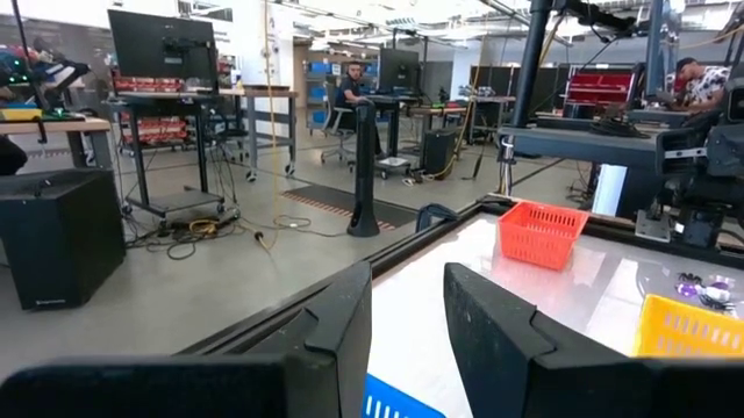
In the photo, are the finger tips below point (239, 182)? Yes.
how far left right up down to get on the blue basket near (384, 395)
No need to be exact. The gripper is lined up with the blue basket near (384, 395) once it moves 0 inches left and 5 inches down.
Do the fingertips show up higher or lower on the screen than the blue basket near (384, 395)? The fingertips are higher in the picture.
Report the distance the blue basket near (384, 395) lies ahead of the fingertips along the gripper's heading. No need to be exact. Projected onto the approach axis, the distance from the fingertips to the blue basket near (384, 395) comes to 4 inches.
